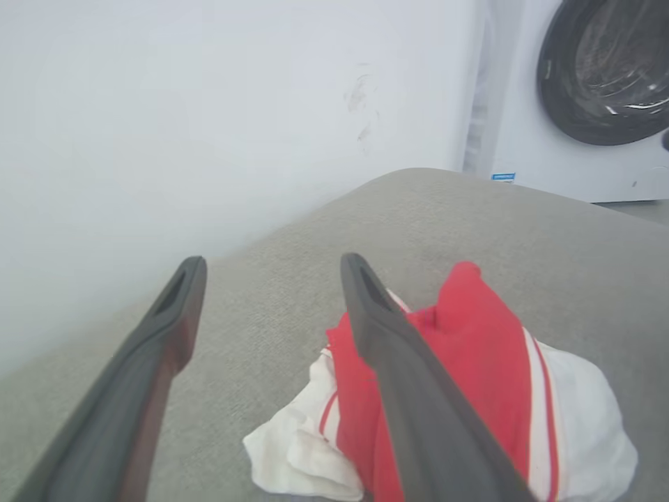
Input: Is the spot at pixel (524, 376) at a shallower depth than the plain pale wall at (54, 139)?
Output: yes
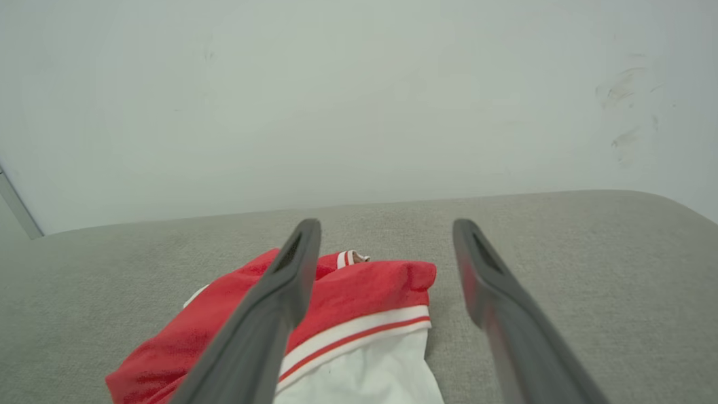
Input: Is the spot at pixel (235, 4) at a shallower depth than the spot at pixel (104, 293)?
Output: no
